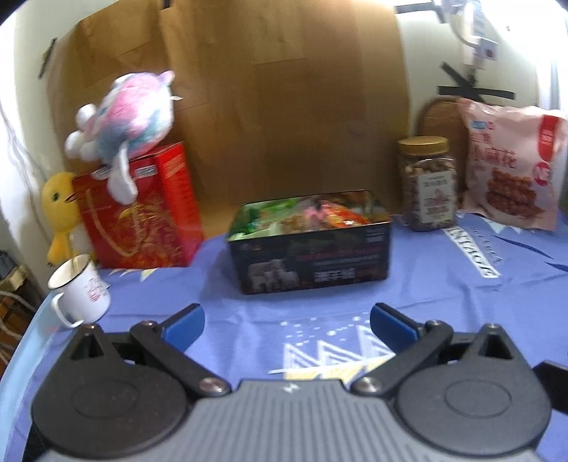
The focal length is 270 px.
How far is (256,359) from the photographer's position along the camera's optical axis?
0.264m

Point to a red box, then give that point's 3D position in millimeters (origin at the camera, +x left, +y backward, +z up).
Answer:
(141, 210), at (245, -381, 56)

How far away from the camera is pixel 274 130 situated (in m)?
0.439

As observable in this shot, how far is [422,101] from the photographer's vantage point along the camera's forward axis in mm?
409

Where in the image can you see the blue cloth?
(443, 295)

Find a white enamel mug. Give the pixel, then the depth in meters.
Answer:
(82, 284), 0.301 meters

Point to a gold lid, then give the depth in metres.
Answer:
[424,145], 0.371 metres

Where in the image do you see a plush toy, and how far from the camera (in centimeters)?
[124,117], 28.7 centimeters

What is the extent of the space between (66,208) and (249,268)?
388 mm

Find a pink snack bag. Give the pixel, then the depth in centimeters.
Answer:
[511,164], 33.6 centimeters

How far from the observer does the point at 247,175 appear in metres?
0.486

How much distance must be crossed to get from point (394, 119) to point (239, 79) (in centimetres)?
28.6

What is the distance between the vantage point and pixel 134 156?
0.339m

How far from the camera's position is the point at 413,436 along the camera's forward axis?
38 millimetres

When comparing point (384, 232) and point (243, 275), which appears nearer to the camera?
point (384, 232)

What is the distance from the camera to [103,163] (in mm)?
349

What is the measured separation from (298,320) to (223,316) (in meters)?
0.095

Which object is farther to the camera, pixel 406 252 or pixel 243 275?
pixel 406 252

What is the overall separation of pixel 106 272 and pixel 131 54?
1.398 ft

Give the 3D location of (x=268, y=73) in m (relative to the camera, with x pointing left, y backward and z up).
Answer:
(0.038, -0.379, 0.290)

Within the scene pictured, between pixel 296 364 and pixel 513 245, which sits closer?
pixel 296 364

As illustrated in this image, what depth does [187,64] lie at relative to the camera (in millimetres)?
365

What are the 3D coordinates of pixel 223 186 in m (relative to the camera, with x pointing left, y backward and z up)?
(0.132, -0.496, 0.113)
